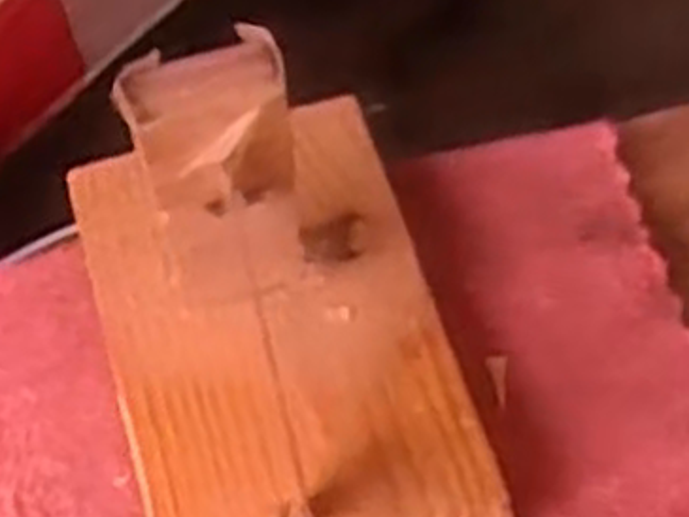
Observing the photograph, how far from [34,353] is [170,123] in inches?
5.37

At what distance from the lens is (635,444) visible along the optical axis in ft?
1.25

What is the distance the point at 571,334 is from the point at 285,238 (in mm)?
90

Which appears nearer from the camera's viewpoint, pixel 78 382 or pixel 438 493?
pixel 438 493

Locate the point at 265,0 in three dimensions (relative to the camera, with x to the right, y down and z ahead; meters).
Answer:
(-0.049, -0.160, 0.882)

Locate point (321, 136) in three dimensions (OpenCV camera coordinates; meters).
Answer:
(-0.007, -0.036, 0.419)

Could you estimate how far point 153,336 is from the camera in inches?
15.46

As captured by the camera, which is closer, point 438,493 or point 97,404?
point 438,493

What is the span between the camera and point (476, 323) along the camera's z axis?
401 millimetres

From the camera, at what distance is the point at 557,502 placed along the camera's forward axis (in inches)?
14.75

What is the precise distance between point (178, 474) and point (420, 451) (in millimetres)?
63

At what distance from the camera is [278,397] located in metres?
0.38

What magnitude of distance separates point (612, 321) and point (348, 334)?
0.251 feet

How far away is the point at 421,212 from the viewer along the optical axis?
16.61 inches

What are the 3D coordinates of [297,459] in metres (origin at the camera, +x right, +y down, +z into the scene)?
(-0.012, 0.052, 0.370)

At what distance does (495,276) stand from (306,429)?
0.08 metres

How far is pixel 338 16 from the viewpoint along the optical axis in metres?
0.89

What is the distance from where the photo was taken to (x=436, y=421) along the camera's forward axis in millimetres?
372

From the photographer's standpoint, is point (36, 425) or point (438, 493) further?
point (36, 425)

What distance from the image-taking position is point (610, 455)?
38.0 cm

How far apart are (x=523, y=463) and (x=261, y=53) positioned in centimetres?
14.1
